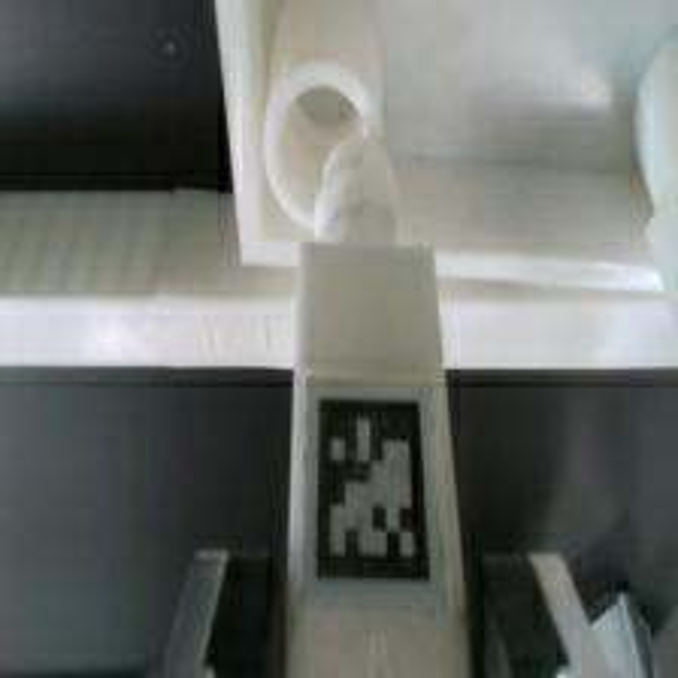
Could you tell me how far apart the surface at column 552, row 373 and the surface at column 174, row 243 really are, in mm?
approximately 168 mm
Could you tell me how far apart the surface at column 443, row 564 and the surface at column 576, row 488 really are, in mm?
approximately 229 mm
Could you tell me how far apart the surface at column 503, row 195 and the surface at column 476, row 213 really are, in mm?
approximately 11 mm
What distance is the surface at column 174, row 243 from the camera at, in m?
approximately 0.166 m
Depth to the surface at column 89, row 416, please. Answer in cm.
approximately 23.9 cm
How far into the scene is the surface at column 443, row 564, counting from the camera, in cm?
approximately 7.4 cm
